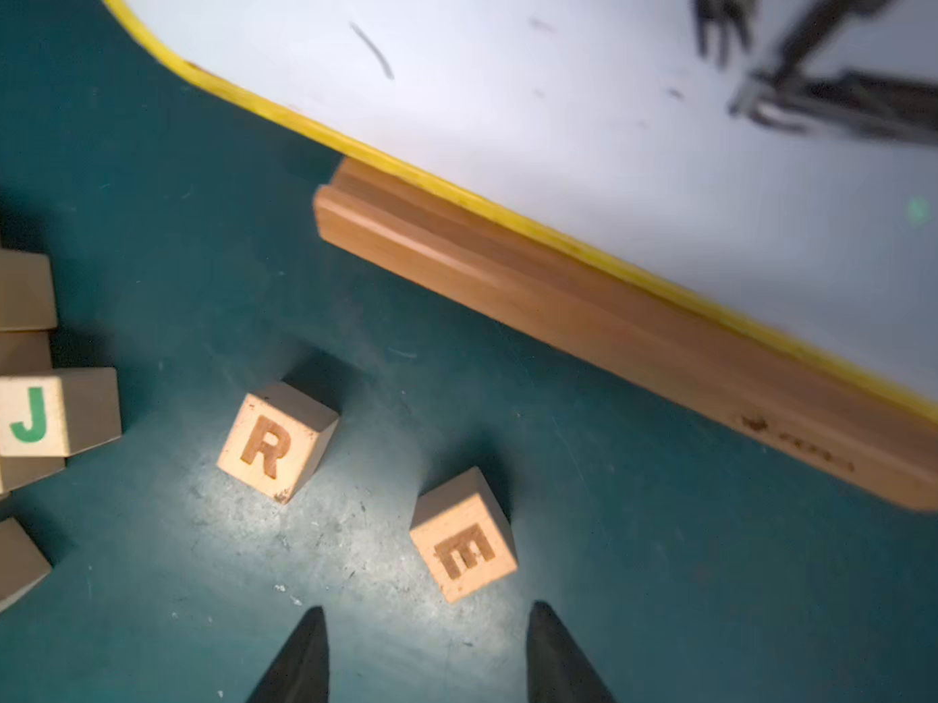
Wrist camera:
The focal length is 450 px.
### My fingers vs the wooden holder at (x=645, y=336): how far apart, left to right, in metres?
right: 0.059 metres

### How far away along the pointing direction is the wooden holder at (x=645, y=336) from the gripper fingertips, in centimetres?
5.9 centimetres

